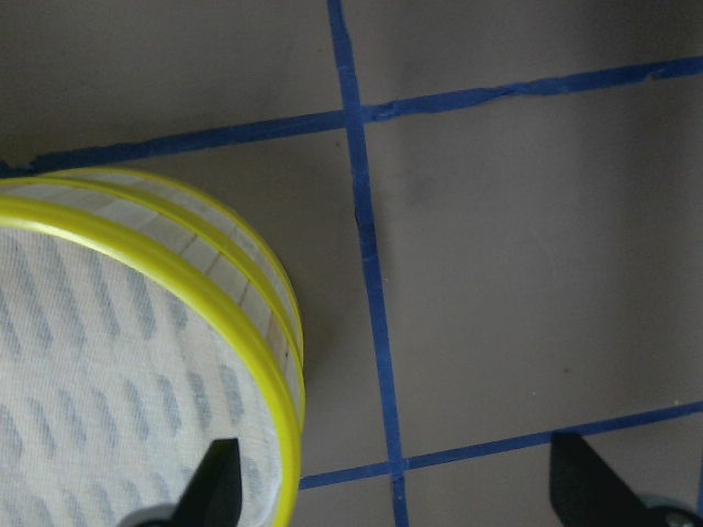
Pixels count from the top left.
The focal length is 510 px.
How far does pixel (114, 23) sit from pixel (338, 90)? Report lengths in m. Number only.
0.12
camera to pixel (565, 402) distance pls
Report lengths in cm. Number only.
36
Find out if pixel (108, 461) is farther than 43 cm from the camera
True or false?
False
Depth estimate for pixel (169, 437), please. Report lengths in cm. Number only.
24
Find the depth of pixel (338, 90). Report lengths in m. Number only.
0.28
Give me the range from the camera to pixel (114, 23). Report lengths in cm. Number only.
26
